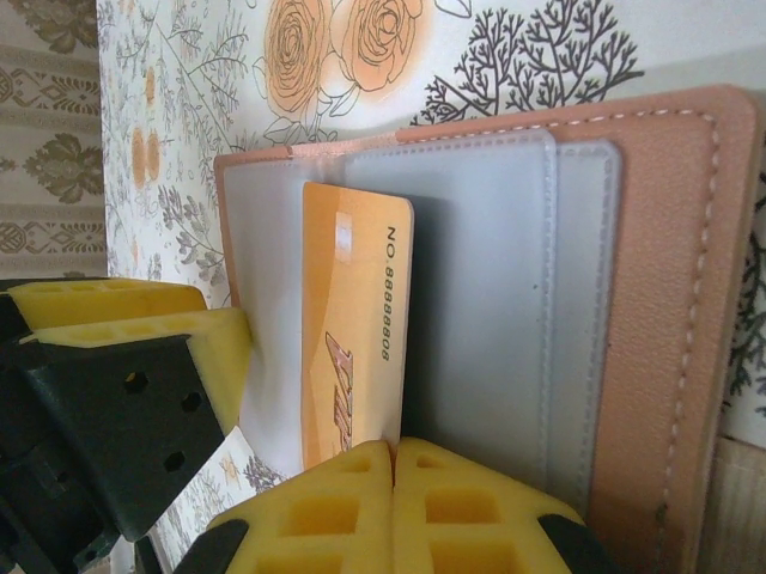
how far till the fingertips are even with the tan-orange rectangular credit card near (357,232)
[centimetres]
1.9 centimetres

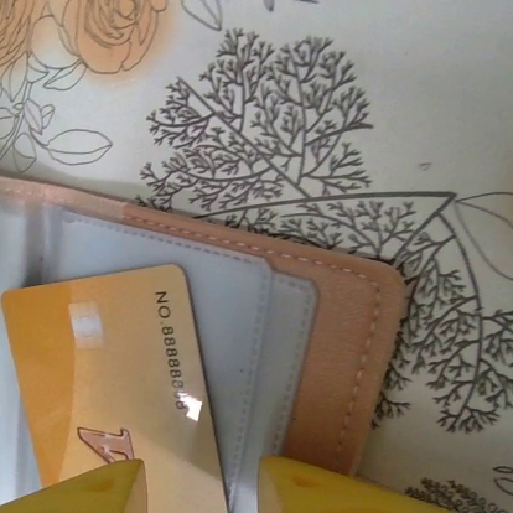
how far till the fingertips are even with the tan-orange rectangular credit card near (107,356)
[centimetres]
2.7 centimetres

